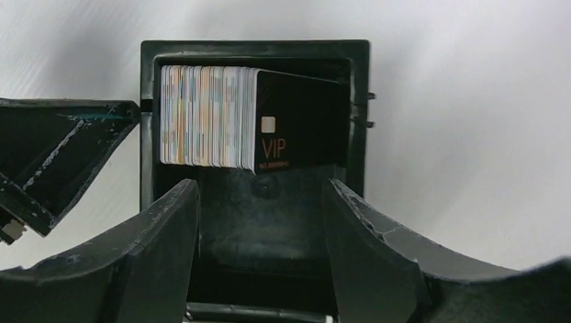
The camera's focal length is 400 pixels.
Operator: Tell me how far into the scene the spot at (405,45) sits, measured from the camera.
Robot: 26.9 cm or so.
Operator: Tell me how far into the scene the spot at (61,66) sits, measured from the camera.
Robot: 28.8 cm or so.
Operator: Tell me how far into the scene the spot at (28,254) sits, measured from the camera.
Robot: 30.7 cm or so.
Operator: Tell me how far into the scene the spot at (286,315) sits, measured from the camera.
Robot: 25.5 cm or so.
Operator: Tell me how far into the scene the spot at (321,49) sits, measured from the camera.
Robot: 20.1 cm or so.
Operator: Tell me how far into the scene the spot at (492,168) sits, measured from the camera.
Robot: 27.4 cm or so.
